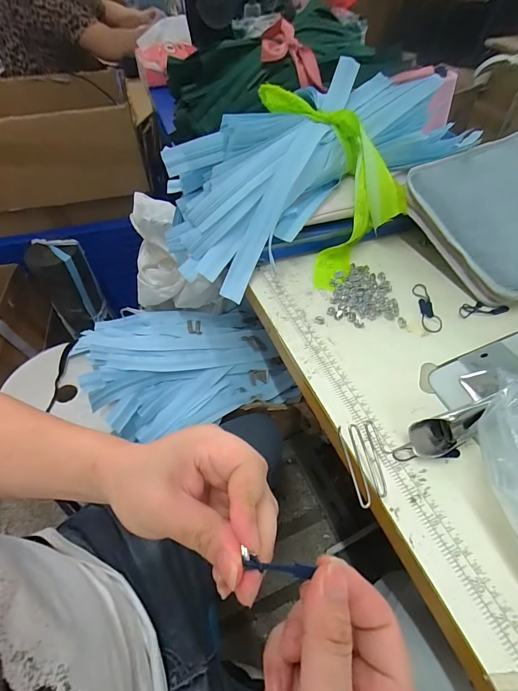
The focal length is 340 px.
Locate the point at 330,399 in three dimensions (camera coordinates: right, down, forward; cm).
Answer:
(8.0, 6.0, 38.6)

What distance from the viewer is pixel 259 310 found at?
18.89 inches

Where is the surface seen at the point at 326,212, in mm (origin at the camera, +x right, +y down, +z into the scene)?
(101, -199, 514)

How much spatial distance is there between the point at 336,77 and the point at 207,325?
0.472m

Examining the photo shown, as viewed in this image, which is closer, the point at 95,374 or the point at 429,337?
the point at 429,337

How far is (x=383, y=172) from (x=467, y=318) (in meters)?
0.242

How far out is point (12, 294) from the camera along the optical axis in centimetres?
95.6

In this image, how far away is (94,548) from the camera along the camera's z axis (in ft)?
1.387

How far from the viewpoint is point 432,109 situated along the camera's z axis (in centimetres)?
57.4

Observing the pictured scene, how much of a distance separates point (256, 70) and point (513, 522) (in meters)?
0.700

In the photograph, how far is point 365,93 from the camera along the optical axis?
54.9cm

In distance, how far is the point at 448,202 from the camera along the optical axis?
51.2 cm

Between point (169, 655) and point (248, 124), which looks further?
point (248, 124)

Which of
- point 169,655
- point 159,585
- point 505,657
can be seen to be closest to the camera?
point 505,657

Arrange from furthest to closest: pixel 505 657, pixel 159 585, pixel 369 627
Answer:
pixel 159 585
pixel 505 657
pixel 369 627

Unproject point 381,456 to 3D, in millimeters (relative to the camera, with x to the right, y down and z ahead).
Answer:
(122, 111, 343)

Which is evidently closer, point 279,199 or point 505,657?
point 505,657

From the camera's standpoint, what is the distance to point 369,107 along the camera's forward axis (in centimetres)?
53.5

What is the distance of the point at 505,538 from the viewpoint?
11.89 inches

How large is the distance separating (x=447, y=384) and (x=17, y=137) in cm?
100.8

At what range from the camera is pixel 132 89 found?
929mm

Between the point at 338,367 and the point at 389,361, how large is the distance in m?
0.060

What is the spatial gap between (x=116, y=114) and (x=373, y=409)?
2.890 feet
